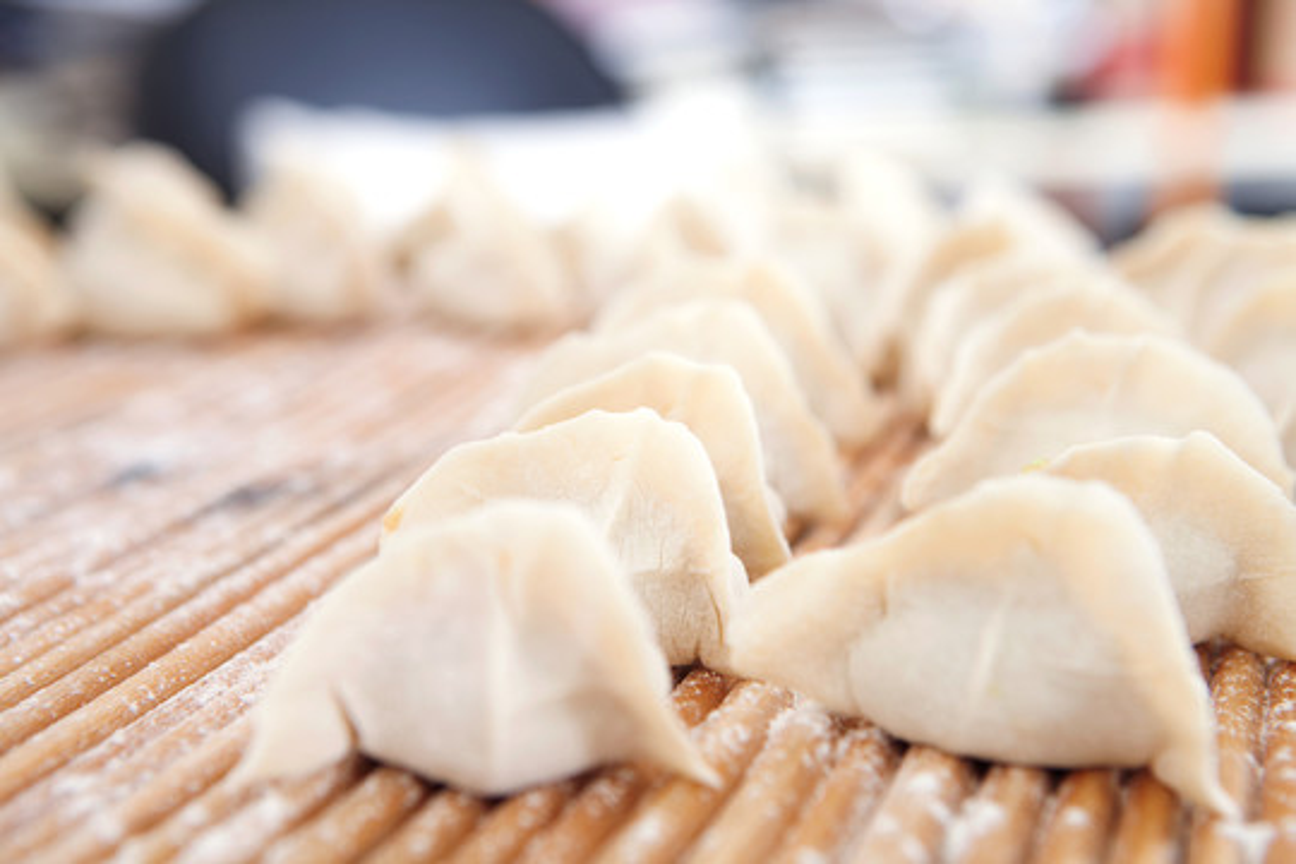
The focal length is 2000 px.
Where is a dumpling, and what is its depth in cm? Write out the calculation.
Location: (997, 634)
Edges: (752, 596), (1194, 668)
Span in pixels = √((1194 - 752)² + (668 - 596)²) = 448 px
True span ≈ 6.3 cm
Distance = focal length · true span / span in pixels = 2000 · 6.3 / 448 = 28.1 cm
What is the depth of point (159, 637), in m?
0.333
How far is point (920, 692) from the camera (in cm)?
28.7
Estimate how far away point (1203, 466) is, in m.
0.307
